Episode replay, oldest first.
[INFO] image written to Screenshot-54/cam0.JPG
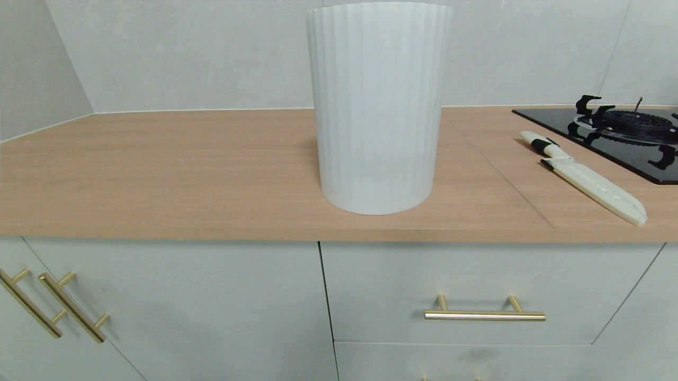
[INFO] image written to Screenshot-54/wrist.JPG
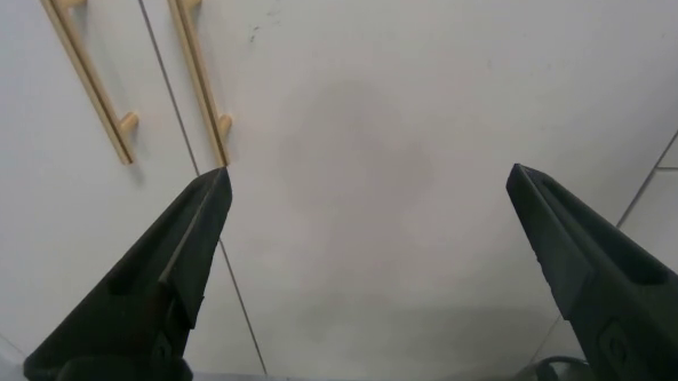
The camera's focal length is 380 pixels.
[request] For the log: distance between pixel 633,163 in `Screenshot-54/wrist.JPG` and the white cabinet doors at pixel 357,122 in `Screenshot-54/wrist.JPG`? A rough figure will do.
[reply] 0.22 m
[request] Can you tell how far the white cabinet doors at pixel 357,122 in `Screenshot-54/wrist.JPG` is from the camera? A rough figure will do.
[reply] 0.27 m
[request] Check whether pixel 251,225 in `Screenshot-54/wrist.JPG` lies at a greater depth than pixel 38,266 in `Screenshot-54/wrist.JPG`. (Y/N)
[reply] N
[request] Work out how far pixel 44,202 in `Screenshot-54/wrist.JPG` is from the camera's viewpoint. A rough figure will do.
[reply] 0.33 m
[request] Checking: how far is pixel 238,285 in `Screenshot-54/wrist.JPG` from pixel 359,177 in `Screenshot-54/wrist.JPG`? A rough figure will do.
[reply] 0.20 m
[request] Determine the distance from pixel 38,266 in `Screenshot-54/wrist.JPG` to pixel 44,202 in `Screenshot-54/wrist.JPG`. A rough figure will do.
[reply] 0.11 m
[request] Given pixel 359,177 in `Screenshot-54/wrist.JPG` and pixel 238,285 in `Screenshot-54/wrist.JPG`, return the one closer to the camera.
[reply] pixel 359,177 in `Screenshot-54/wrist.JPG`
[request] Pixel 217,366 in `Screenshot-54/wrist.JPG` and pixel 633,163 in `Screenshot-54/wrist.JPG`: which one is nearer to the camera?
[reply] pixel 633,163 in `Screenshot-54/wrist.JPG`
